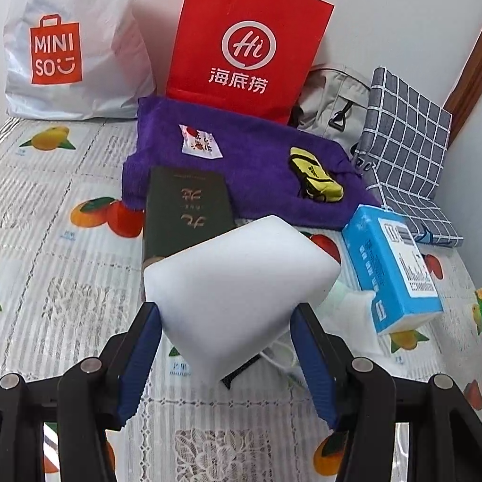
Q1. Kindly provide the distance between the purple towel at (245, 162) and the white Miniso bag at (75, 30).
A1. 309 mm

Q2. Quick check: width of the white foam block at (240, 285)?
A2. 53 mm

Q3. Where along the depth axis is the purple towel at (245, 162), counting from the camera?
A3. 422 mm

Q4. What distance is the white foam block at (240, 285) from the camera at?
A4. 118 mm

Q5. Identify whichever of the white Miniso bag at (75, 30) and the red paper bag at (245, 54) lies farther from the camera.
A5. the red paper bag

